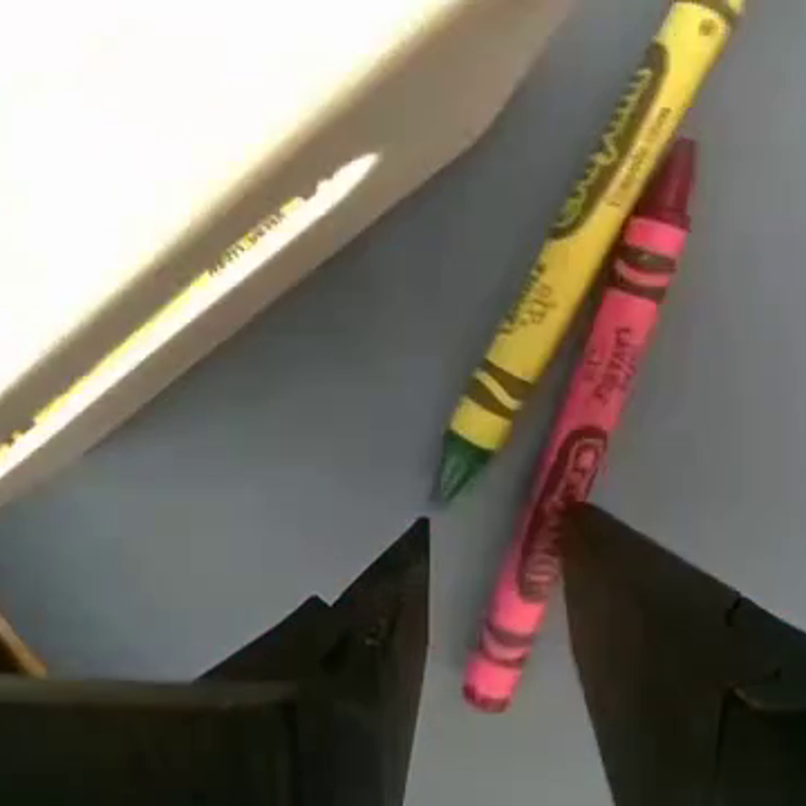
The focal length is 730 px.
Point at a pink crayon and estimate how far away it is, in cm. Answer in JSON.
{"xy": [657, 227], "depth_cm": 10.2}
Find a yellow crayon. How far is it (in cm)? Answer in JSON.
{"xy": [542, 325], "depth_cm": 10.5}
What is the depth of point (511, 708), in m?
0.13
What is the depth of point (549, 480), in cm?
11.4
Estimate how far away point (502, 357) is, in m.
0.11
